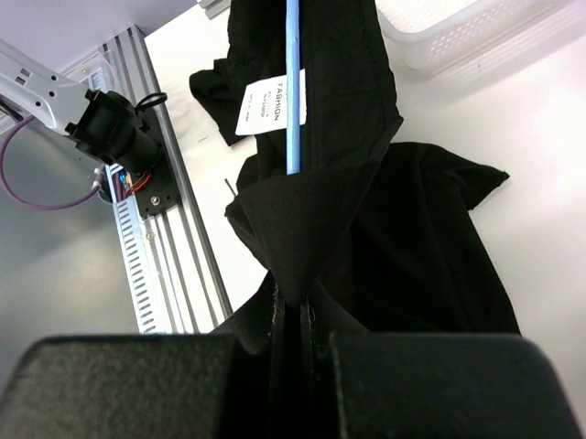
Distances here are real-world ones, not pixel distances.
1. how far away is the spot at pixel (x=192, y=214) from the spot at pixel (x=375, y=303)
The distance is about 11.5 inches.
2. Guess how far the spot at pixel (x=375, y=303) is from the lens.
Looks like 15.7 inches.
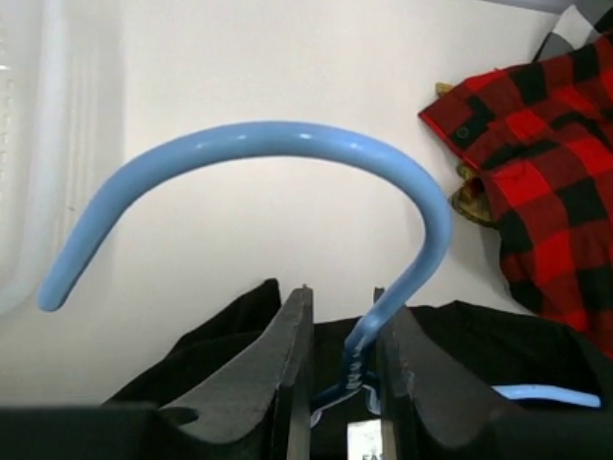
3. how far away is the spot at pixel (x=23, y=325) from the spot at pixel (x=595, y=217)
The distance is about 17.5 inches.
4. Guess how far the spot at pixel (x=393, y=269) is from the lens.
Looks like 20.1 inches.
